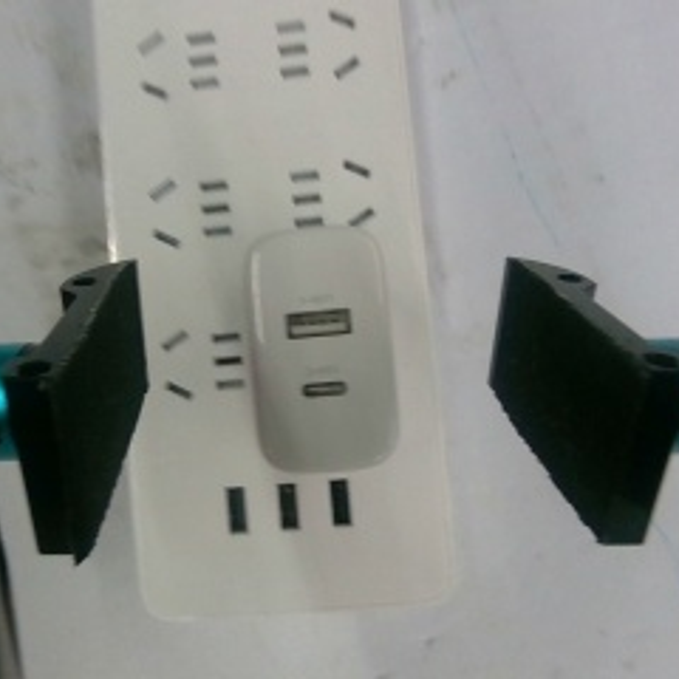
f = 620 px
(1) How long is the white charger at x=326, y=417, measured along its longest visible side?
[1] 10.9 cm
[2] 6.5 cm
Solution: 2
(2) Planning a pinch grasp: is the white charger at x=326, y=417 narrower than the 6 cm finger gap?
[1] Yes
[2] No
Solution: 1
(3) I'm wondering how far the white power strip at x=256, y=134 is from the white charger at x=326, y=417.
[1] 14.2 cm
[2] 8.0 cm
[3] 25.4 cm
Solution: 2
